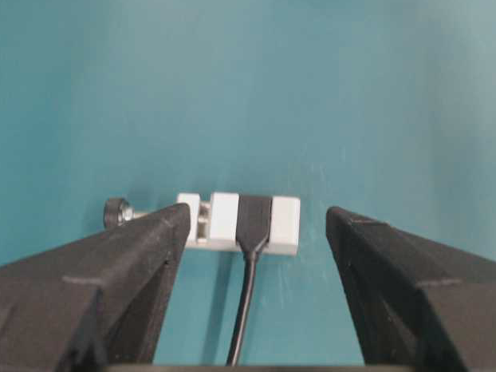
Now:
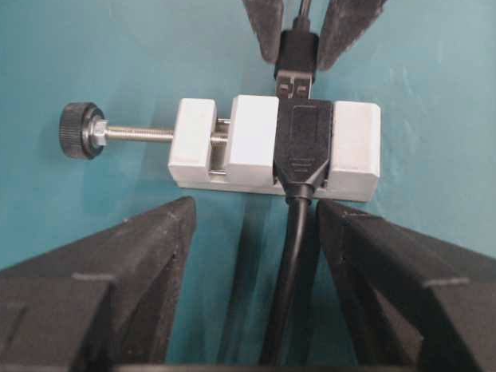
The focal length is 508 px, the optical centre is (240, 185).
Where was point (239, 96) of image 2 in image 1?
[215, 192]
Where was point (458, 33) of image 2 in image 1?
[357, 139]
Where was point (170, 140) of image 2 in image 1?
hidden
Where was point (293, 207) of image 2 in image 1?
[247, 265]
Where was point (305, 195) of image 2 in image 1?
[254, 257]
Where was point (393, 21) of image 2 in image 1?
[315, 131]
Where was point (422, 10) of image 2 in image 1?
[334, 122]
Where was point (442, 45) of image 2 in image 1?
[346, 147]
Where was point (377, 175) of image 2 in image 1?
[296, 244]
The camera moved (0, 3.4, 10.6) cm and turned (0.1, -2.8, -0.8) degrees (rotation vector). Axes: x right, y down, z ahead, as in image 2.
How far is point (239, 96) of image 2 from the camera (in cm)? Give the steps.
Match in image 1: (215, 192)
Lens distortion: small
With the camera's turn undone = (215, 192) rotated by (-0.1, 2.8, 0.8) degrees = (240, 193)
Shift in y = 193 - 96 = 97 px
Pixels from centre = 193 - 185 = 8 px
Depth = (focal length × move down - pixels from centre × move ahead) / shift = (508 × 3.4 - 8 × 10.6) / 97 = (1727.2 - 84.8) / 97 = 1642.4 / 97 = 16.9 cm
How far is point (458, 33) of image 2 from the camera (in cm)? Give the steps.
Match in image 1: (357, 139)
Lens distortion: small
With the camera's turn undone = (357, 139) rotated by (-0.1, 2.8, 0.8) degrees = (384, 141)
Shift in y = 141 - 33 = 108 px
Pixels from centre = 141 - 185 = -44 px
Depth = (focal length × move down - pixels from centre × move ahead) / shift = (508 × 3.4 - (-44) × 10.6) / 108 = (1727.2 - (-466.4)) / 108 = 2193.6 / 108 = 20.3 cm
